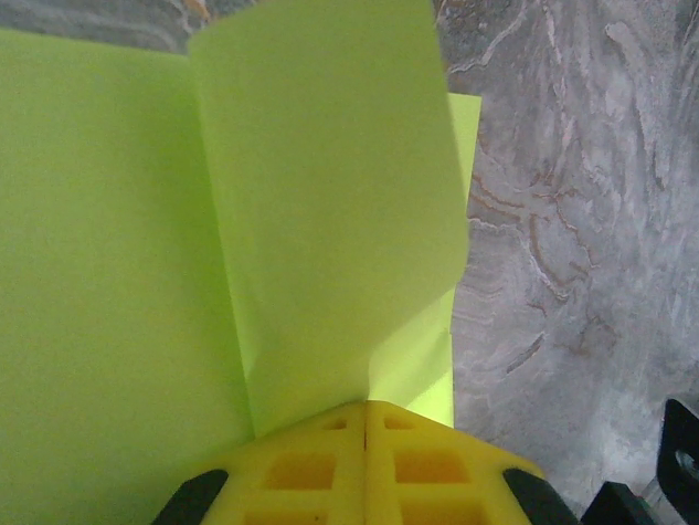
Q1. If I'm looking through this camera, how far away is pixel <599, 95> (meters)?
A1. 0.134 m.

Q2. How far from pixel <278, 244> is pixel <315, 388> (meters)?
A2. 0.029 m.

Q3. Pixel <28, 308> or pixel <315, 388>, which one's closer?
A3. Pixel <28, 308>.

Q4. Which is farther away in this picture, pixel <516, 175> or pixel <531, 355>?
A4. Pixel <531, 355>.

Q5. Which is nearer to us in this shot, pixel <572, 366> or pixel <278, 244>?
A5. Pixel <278, 244>.

Q6. What's the length of the vector from pixel <572, 366> to pixel <516, 175> (meters)?
A6. 0.110 m.

Q7. How far apart, point to point, are pixel <28, 308> and pixel <531, 355> (meters)?
A7. 0.144 m.

